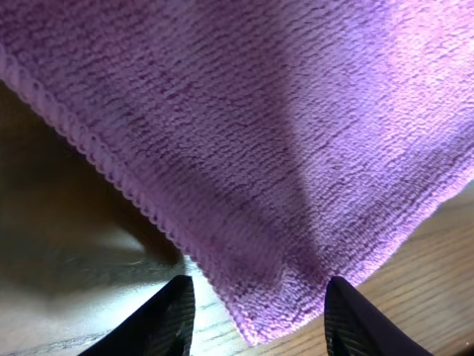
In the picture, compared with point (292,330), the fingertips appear higher.
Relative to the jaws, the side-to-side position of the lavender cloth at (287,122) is 1.0 cm to the right.
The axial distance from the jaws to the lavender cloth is 2.2 cm.
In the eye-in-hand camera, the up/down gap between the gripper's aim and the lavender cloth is 4.5 cm up.
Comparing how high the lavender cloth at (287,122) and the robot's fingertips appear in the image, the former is higher.
